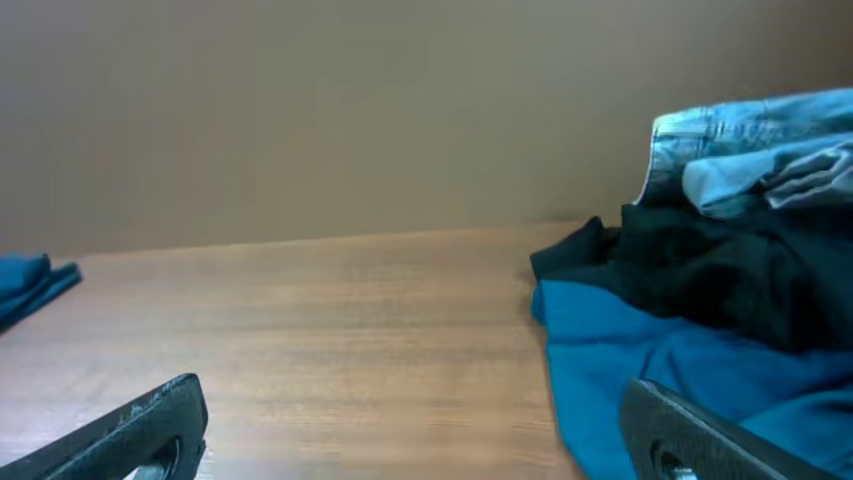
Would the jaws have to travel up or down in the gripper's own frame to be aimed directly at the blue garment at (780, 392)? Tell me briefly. You'd move down.
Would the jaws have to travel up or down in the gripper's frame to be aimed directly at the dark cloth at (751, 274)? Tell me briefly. Go down.
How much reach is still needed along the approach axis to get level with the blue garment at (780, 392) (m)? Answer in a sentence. The forward offset of the blue garment at (780, 392) from the gripper's fingertips along the gripper's axis is 0.135 meters.
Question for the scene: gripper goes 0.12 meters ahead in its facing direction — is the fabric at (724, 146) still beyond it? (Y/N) Y
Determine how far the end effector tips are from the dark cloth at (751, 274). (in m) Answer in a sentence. Right now, the dark cloth at (751, 274) is 0.281 meters from the gripper tips.
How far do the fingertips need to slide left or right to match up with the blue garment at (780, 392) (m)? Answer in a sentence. The sideways correction needed to align the end effector with the blue garment at (780, 392) is 0.225 meters right.
